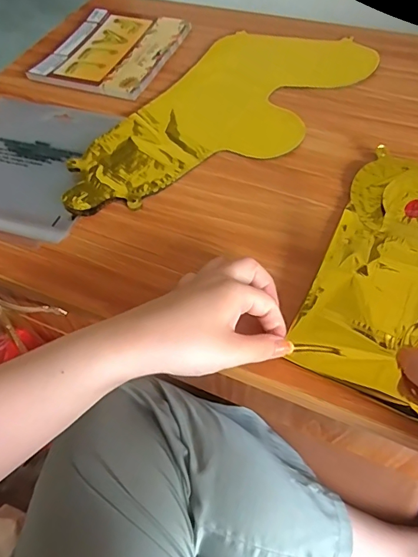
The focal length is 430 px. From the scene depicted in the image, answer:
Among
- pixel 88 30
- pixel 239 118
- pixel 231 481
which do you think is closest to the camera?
pixel 231 481

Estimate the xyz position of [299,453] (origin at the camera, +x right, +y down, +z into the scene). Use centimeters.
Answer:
(12.4, 24.0, 59.6)

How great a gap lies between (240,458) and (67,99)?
483 millimetres

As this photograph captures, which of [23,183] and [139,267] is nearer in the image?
[139,267]

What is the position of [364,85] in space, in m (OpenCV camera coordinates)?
(0.196, -0.243, 0.546)

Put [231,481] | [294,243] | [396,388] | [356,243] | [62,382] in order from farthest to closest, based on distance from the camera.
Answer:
[231,481] > [294,243] > [356,243] > [396,388] > [62,382]

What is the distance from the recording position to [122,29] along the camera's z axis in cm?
64.6

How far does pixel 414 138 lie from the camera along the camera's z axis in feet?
1.58

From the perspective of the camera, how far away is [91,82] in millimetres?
570

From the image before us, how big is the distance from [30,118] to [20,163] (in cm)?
7.7

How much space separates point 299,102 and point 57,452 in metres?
0.49

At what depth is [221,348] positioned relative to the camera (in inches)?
11.89

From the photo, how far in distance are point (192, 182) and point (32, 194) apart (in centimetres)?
17.2

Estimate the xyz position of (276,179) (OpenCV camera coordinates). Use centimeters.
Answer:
(7.3, -10.6, 46.4)

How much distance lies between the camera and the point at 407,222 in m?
0.34

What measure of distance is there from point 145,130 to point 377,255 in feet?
0.99

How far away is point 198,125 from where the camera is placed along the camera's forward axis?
1.680ft

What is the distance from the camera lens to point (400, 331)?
1.067 feet

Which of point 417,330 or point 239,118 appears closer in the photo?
point 417,330

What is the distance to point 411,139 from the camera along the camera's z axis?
48.0 centimetres

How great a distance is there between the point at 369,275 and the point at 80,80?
0.45 meters

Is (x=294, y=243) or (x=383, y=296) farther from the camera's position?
(x=294, y=243)

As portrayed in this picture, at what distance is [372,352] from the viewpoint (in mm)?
328
